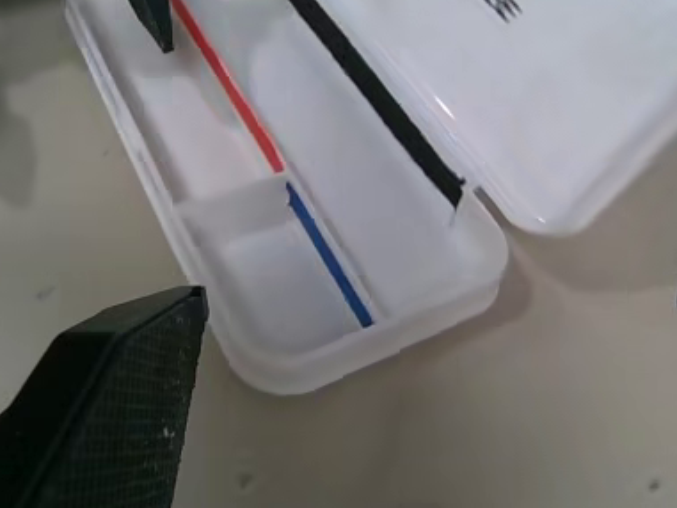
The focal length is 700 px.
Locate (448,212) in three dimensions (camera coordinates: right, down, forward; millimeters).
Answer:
(37, -14, 234)

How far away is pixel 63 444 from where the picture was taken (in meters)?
0.06

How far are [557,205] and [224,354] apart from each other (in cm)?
10.7

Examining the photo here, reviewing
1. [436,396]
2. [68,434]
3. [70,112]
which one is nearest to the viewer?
[68,434]

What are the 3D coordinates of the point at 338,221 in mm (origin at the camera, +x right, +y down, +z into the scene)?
(0, -11, 232)

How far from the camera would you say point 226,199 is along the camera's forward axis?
23.5 centimetres

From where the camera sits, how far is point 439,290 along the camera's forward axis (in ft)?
0.69

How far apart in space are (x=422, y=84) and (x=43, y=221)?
13.3 cm

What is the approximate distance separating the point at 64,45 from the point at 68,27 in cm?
1.1

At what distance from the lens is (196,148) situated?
0.25m

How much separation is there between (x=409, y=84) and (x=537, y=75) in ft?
0.16

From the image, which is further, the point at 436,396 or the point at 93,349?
the point at 436,396

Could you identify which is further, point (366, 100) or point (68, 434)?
point (366, 100)

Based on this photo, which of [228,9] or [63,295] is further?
[228,9]

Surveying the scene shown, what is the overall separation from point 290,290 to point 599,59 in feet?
0.38

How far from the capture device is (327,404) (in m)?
0.19

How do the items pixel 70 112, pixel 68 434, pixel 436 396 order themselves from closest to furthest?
pixel 68 434
pixel 436 396
pixel 70 112

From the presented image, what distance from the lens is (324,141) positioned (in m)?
0.25

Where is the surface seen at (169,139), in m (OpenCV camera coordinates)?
(-0.060, -0.041, 0.254)

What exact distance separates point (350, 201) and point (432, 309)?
0.05 m

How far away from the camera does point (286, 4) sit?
0.978 ft

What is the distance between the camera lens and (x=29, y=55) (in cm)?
27.5

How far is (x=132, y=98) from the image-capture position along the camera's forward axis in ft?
0.87
